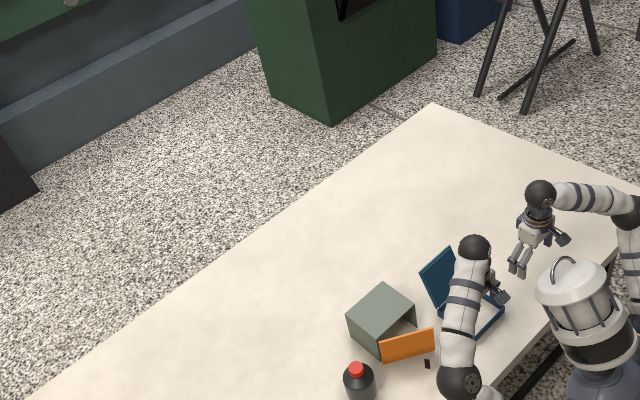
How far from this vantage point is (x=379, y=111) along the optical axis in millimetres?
3932

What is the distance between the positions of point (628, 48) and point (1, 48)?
168.59 inches

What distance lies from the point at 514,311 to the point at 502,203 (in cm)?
45.8

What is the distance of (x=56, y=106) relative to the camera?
405.5 cm

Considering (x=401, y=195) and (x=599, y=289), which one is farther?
(x=401, y=195)

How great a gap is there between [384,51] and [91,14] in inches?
84.25

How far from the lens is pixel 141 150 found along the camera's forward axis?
4125 mm

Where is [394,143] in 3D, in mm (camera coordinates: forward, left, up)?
(2365, -309, 235)

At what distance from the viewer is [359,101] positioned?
3957 millimetres

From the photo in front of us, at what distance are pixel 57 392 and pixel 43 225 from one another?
2201 millimetres

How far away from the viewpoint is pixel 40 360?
9.518 ft

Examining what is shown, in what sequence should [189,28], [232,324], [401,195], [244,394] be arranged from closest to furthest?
1. [244,394]
2. [232,324]
3. [401,195]
4. [189,28]

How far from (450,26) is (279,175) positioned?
1.844m

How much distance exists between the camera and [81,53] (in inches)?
165.70

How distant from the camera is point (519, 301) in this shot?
1709 mm

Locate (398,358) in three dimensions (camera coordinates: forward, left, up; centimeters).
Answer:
(163.3, -22.5, -45.4)

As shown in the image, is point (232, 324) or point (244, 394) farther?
point (232, 324)

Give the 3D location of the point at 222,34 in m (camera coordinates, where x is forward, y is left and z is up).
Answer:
(4.690, 0.803, 1.363)

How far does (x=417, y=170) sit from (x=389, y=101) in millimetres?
1874

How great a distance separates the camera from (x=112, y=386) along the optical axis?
1.756m

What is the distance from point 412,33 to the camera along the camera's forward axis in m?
4.016

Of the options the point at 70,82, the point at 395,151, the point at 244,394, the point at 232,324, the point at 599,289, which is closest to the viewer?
the point at 599,289
